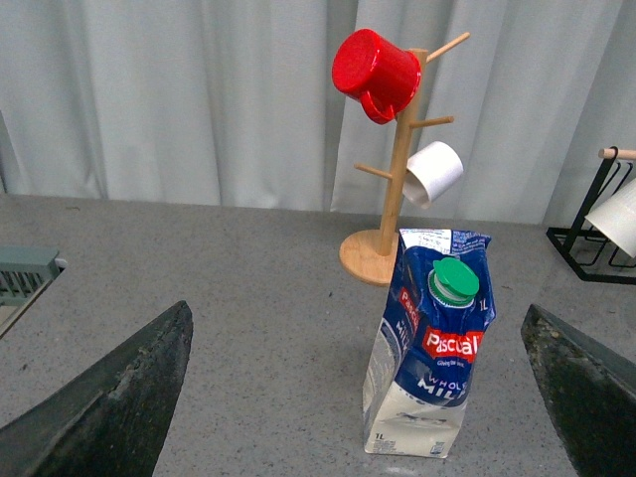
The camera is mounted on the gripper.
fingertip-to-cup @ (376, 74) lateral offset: 4.8 centimetres right
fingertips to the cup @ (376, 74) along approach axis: 33.7 centimetres
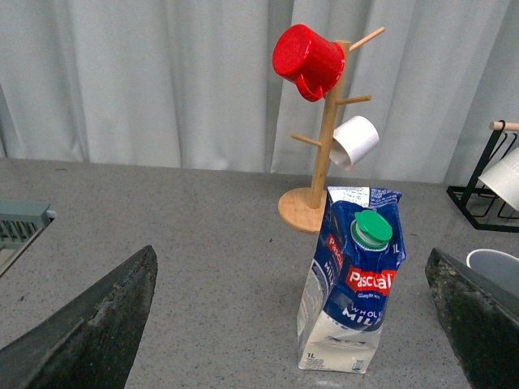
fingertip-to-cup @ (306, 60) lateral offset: 4.8 centimetres right
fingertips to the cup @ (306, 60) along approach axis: 33.7 centimetres
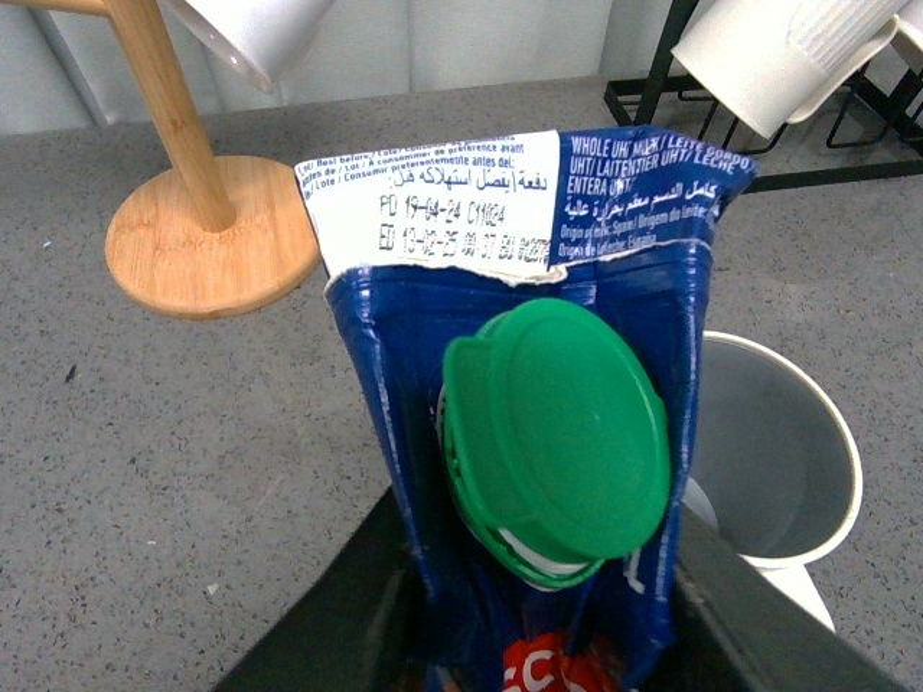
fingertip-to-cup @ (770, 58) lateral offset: 15.7 centimetres right
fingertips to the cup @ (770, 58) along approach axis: 26.6 centimetres
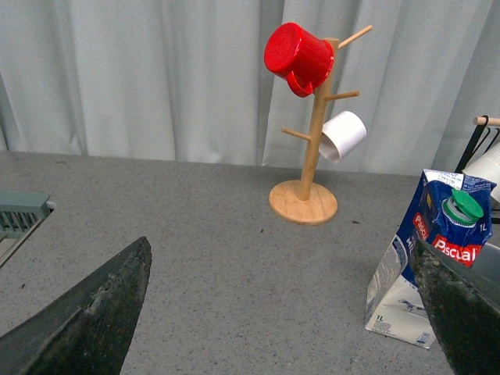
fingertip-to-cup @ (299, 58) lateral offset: 5.3 centimetres right
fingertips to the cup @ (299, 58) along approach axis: 34.1 centimetres
